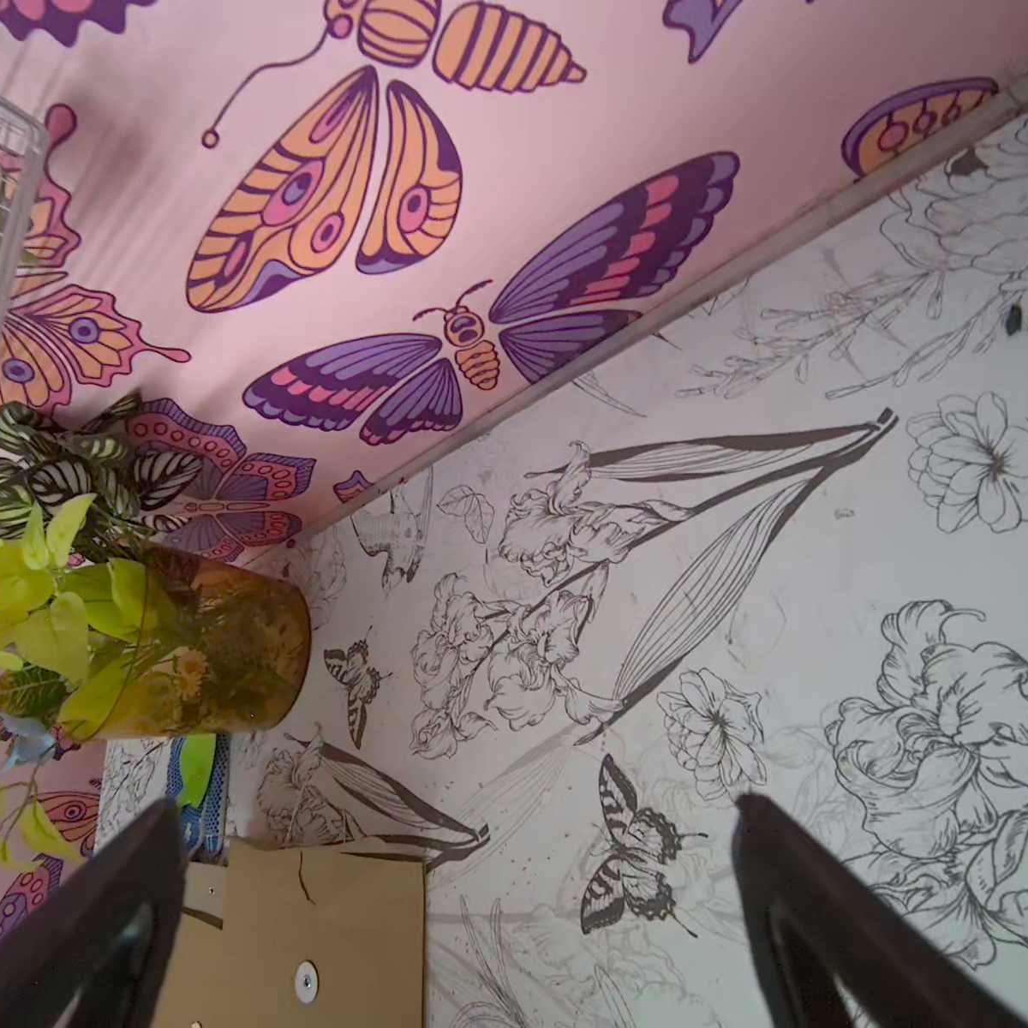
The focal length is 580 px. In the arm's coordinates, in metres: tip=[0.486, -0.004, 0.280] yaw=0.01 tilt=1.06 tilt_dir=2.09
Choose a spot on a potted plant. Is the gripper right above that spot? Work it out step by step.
Potted plant: pixel (144, 642)
Going straight down, the gripper lands at: (818, 798)
Gap right in the image ~ -0.419 m
Gap up in the image ~ 0.095 m
Image right, in the arm's axes = (cos(yaw), sin(yaw)) = (cos(0.01), sin(0.01)) = (1.000, 0.010)
Image up, in the arm's axes = (-sin(yaw), cos(yaw)) = (-0.010, 1.000)
Move = gap right * image right + gap up * image up = -0.419 * (1.000, 0.010) + 0.095 * (-0.010, 1.000) = (-0.420, 0.091) m
Goal = tip + move = (0.486, -0.004) + (-0.420, 0.091) = (0.066, 0.087) m
Length of the move = sqrt((-0.420)**2 + 0.091**2) = 0.430 m
Lined up (within 0.02 m)? 0.430 >= 0.02, so no
